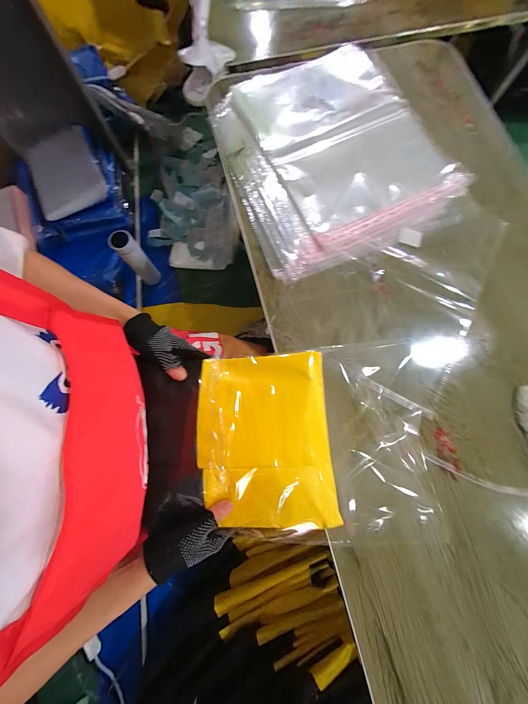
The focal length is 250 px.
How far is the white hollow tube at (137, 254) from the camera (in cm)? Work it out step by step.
Edges: (112, 232), (159, 281)
Real size ≈ 22.9 cm
Size in the image = √((159 − 112)² + (281 − 232)²) = 68 px
Distance = focal length × real size / size in the image = 250 × 22.9 / 68 = 84.2 cm
